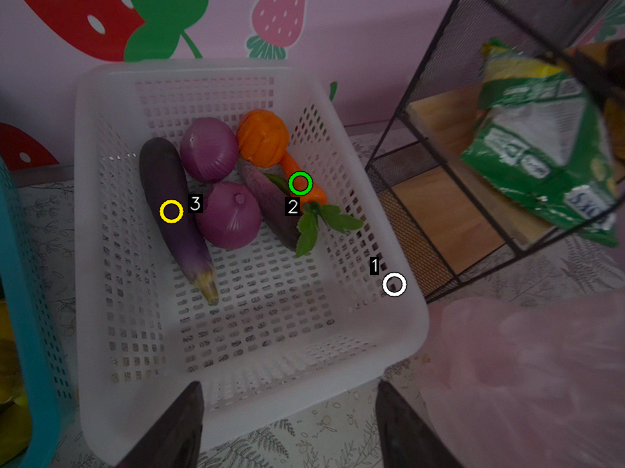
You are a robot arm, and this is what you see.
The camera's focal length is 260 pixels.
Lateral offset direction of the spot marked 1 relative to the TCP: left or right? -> right
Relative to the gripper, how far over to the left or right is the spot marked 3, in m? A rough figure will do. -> 0.13 m left
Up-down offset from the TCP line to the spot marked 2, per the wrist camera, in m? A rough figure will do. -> 0.01 m up
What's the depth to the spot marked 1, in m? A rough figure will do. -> 0.25 m
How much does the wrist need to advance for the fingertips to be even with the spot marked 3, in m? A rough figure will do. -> 0.21 m
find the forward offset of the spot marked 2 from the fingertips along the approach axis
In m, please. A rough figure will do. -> 0.25 m
